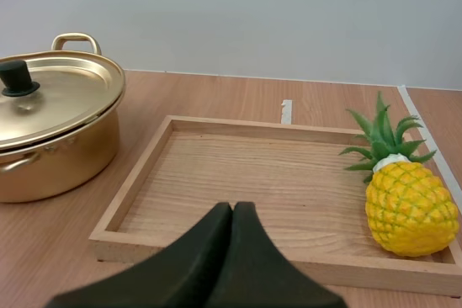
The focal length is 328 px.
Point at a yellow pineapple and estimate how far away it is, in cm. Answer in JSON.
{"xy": [412, 204], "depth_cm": 21.0}
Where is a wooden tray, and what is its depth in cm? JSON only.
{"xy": [252, 175], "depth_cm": 30.5}
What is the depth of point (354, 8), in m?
0.41
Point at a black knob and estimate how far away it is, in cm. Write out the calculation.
Position in the image: (16, 78)
Edge pixels: (16, 59), (22, 96)
Size in the image = sqrt((22 - 16)^2 + (96 - 59)^2) = 37 px
True size ≈ 3.2 cm
Distance from the camera = focal length * true size / size in the image = 328 * 3.2 / 37 = 28.4 cm
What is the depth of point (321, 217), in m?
0.27
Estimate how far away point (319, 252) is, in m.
0.24
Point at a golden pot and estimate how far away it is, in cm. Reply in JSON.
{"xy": [47, 146], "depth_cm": 24.4}
